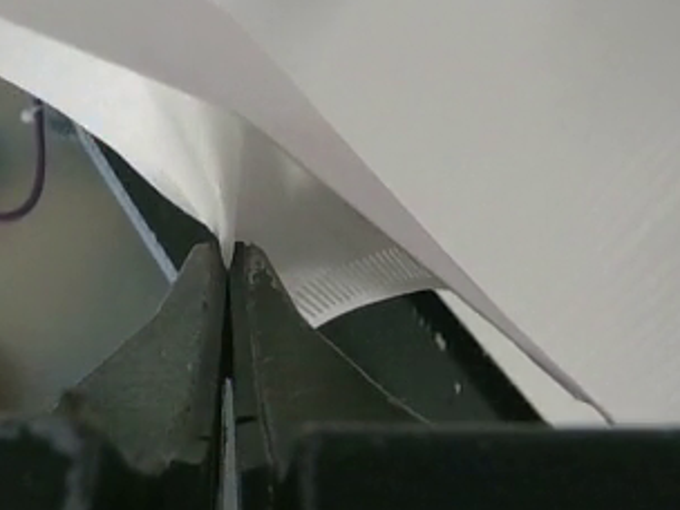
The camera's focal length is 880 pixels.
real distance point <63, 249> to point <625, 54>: 41.2 centimeters
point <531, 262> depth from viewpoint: 38.1 centimeters
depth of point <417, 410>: 42.9 centimeters
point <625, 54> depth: 34.0 centimeters
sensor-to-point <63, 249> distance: 60.8 centimeters
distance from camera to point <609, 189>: 35.4 centimeters
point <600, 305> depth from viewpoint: 36.6 centimeters
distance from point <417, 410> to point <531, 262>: 9.5 centimeters
